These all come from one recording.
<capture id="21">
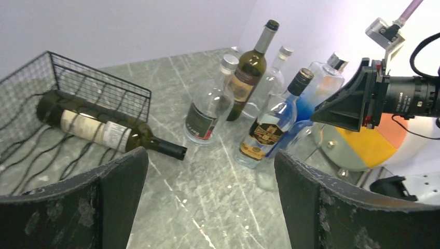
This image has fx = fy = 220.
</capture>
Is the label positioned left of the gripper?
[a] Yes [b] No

a

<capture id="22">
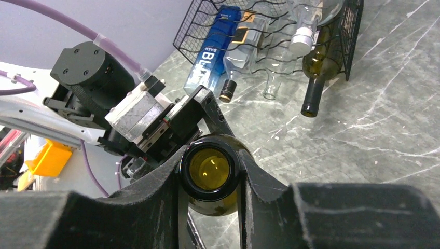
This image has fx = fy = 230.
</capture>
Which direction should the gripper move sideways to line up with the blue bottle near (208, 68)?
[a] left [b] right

a

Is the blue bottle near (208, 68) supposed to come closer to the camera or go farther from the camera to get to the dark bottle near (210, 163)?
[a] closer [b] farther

a

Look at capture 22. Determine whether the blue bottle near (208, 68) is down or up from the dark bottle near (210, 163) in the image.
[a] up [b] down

a

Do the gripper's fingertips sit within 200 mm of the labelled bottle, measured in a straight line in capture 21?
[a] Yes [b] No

b

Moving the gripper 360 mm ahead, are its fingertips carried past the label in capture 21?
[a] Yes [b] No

a

